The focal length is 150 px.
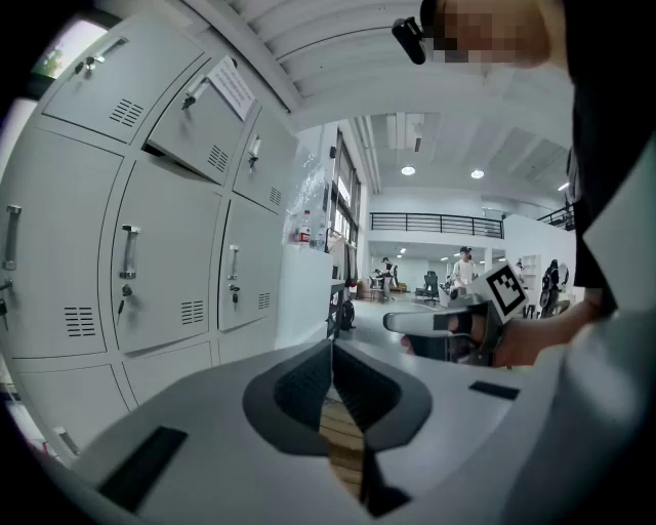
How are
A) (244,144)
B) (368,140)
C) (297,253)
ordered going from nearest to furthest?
(244,144), (297,253), (368,140)

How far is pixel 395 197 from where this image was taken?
5.986 meters

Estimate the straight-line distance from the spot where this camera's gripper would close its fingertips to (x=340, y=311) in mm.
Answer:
2152

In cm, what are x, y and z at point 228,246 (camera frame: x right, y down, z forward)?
(-32.3, -5.4, 44.3)

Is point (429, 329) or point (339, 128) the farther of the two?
point (339, 128)

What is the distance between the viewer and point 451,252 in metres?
5.253

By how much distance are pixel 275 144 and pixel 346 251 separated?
201.8 centimetres

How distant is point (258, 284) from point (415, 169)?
6.674m

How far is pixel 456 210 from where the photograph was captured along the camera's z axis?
502.1 centimetres

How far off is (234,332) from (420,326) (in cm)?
56.7

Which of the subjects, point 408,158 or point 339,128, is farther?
point 408,158

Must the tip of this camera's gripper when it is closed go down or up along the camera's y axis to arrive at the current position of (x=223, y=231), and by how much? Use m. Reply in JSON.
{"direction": "up", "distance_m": 0.155}

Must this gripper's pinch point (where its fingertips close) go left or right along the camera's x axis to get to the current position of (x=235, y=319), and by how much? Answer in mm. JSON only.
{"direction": "left", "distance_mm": 333}

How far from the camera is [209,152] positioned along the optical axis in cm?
31.9

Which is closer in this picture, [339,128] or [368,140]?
[339,128]

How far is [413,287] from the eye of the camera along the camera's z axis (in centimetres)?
546.1

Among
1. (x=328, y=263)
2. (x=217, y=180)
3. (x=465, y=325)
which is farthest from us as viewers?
(x=328, y=263)

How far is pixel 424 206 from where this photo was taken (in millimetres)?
5528

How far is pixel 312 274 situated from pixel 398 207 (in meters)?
6.270

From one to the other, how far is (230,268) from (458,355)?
1.940 feet

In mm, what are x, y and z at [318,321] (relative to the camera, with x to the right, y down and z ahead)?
(-73, 395, 1012)

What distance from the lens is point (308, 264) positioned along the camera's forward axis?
0.836 meters

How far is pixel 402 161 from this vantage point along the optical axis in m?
4.684

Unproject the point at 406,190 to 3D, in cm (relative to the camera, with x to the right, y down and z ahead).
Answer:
(330.5, -313.7, 585.6)

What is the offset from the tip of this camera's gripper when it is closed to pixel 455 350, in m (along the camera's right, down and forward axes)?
(0.171, 0.070, 0.056)

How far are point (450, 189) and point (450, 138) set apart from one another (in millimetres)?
2540

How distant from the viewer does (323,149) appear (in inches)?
82.27
